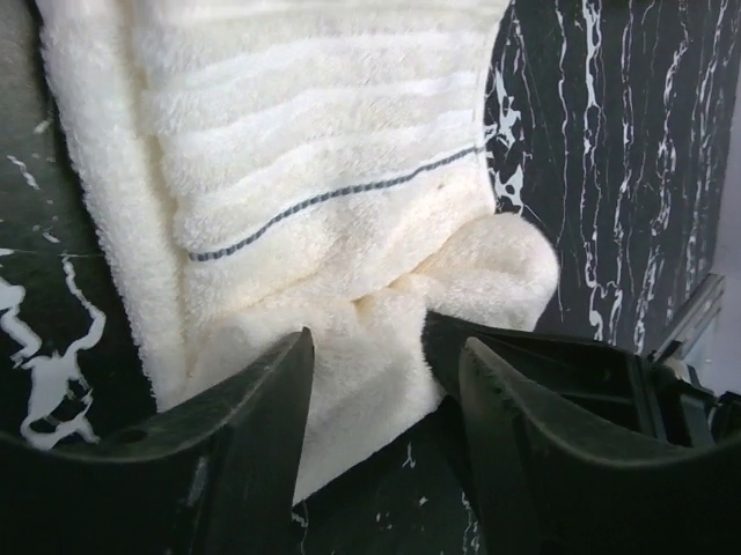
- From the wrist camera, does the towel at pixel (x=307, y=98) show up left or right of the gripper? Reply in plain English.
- Horizontally, the towel at pixel (x=307, y=98) is offset from the gripper to the left.
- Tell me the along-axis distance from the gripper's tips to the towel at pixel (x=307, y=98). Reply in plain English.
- The approach depth from the fingertips to the towel at pixel (x=307, y=98) is about 6.2 centimeters.
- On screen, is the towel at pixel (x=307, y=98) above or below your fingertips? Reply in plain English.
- The towel at pixel (x=307, y=98) appears above the fingertips in the picture.
